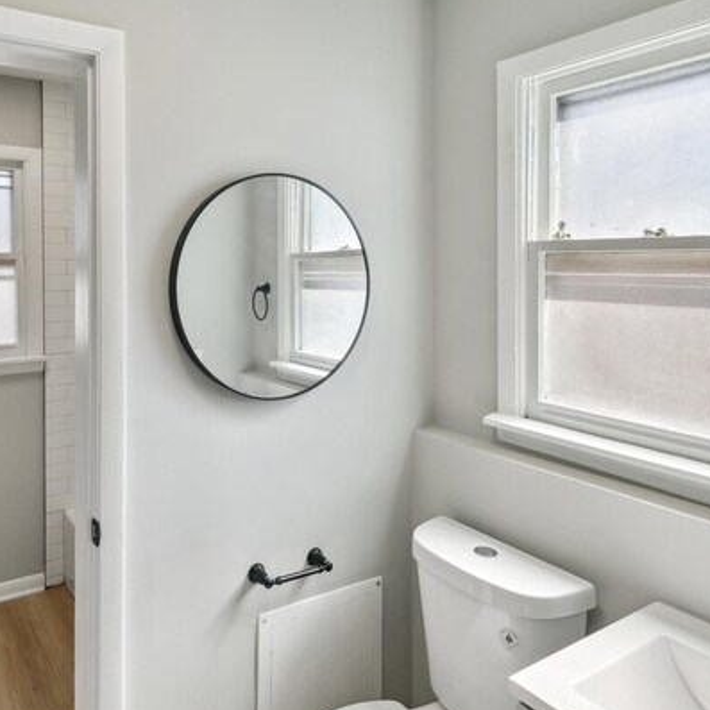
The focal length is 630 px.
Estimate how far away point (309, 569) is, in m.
1.666
